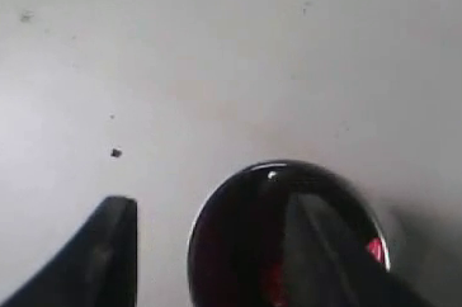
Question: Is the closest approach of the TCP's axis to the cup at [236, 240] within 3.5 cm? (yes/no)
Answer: no

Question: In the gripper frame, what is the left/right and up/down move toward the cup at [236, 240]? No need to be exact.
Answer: Move the gripper 1 cm right and 6 cm down.

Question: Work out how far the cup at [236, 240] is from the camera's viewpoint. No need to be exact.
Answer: Looks like 23 cm.

